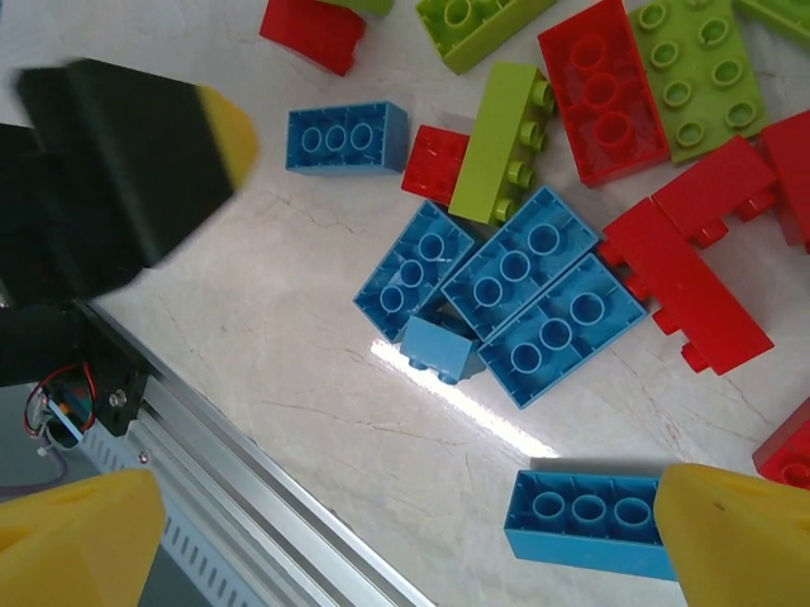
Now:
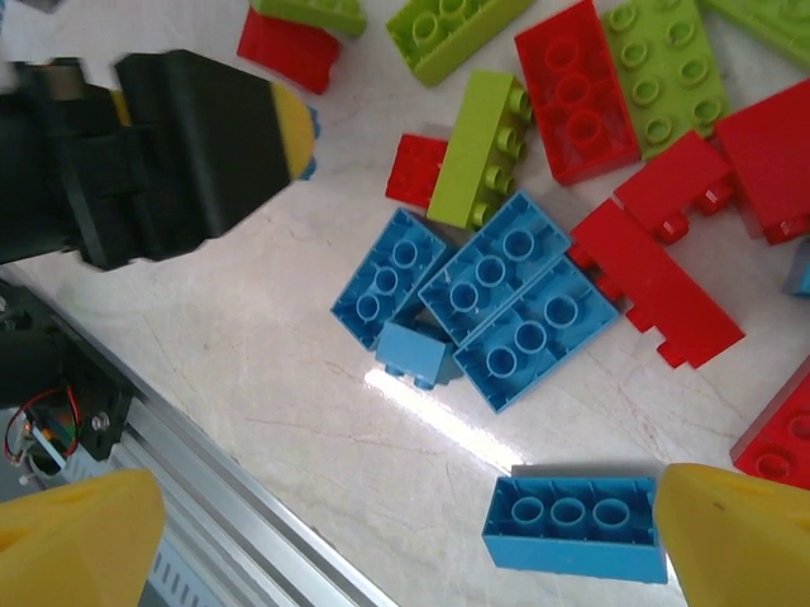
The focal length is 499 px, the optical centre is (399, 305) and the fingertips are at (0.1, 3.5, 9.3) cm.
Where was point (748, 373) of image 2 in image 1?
[776, 380]
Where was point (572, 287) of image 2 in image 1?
[599, 284]
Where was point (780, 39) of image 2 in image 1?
out of view
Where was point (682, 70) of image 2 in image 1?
[716, 72]
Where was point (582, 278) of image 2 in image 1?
[610, 277]
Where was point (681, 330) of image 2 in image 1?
[708, 335]
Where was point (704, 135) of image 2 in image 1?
[747, 141]
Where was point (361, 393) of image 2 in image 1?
[381, 382]
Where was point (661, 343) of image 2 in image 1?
[684, 346]
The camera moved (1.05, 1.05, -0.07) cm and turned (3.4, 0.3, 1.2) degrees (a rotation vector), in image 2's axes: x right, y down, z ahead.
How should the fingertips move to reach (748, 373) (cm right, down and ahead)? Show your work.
Same point in image 1: (776, 380)
Lens distortion: small
Without the rotation = (776, 380) rotated by (-3.4, -0.3, -1.2) degrees = (778, 402)
Disparity in x = 778 - 748 = 30 px
Pixels from centre = 778 - 399 = 379 px
Depth = (focal length × move right - pixels from centre × move ahead) / disparity = (499 × 1.05 - 379 × (-0.07)) / 30 = (523.95 - (-26.53)) / 30 = 550.48 / 30 = 18.3 cm
Right of the camera ≈ 13.0 cm
Down from the camera ≈ 2.5 cm
Offset = (right, down, depth) - fingertips = (13.0, 2.5, 18.3) - (0.1, 3.5, 9.3) = (12.9, -1.0, 9.0) cm
Between the fingers? no
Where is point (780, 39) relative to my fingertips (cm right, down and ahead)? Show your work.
Same point in image 1: out of view, so can't triangulate
Depth ≈ 17.0 cm
Right of the camera = (x - centre x) × depth / focal length = (780 - 399) × 17.0 / 499 = 13.0 cm
Down from the camera = (y - centre y) × depth / focal length = (39 - 305) × 17.0 / 499 = -9.1 cm
Offset = (right, down, depth) - fingertips = (13.0, -9.1, 17.0) - (0.1, 3.5, 9.3) = (12.9, -12.6, 7.7) cm
Between the fingers? no
